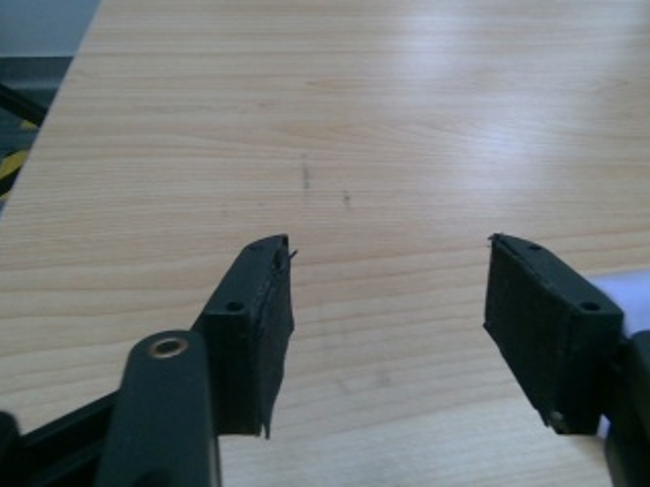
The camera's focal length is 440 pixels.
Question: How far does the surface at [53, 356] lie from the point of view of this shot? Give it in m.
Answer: 0.172m

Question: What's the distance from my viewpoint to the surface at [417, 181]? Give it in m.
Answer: 0.247m

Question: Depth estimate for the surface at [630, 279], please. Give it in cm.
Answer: 19.8cm

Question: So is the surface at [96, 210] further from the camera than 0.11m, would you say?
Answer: yes

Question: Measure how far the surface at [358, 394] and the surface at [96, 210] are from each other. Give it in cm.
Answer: 15.7cm

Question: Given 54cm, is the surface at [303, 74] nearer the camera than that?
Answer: yes

